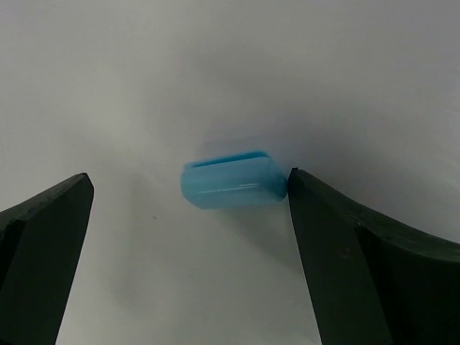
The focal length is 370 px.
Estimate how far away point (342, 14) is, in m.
0.139
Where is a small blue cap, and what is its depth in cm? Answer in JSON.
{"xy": [245, 178], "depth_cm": 14.2}
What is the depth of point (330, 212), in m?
0.103
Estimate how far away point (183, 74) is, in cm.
17.7
